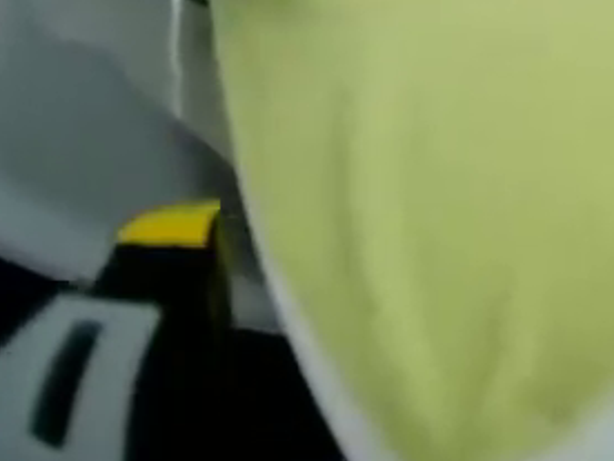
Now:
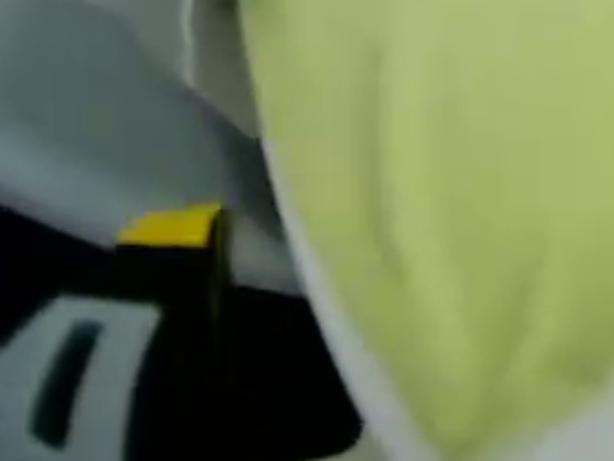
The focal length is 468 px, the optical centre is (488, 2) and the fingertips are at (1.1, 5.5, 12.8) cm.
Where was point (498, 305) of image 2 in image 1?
[468, 337]
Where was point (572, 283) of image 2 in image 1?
[543, 314]
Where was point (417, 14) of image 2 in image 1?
[386, 54]
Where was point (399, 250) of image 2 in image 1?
[370, 283]
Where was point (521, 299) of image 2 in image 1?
[491, 332]
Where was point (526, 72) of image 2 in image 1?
[492, 110]
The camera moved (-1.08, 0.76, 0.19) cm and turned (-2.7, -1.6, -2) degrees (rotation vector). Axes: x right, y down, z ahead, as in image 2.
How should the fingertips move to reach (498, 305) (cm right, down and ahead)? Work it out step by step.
Same point in image 1: (468, 337)
Lens distortion: too large to triangulate
Depth by eye ≈ 13.9 cm
Right of the camera ≈ 0.3 cm
Down from the camera ≈ 10.6 cm
From the fingertips = (right, down, depth) - fingertips = (0.3, 10.6, 13.9) - (1.1, 5.5, 12.8) = (-0.8, 5.1, 1.1) cm
If I closed now, would that point be between the fingertips? no
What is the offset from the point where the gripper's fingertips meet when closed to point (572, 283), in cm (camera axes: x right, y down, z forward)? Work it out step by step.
Same point in image 1: (543, 314)
Lens distortion: too large to triangulate
Depth by eye ≈ 14.0 cm
Right of the camera ≈ 2.9 cm
Down from the camera ≈ 9.8 cm
From the fingertips = (right, down, depth) - fingertips = (2.9, 9.8, 14.0) - (1.1, 5.5, 12.8) = (1.8, 4.3, 1.2) cm
If I closed now, would that point be between the fingertips? no
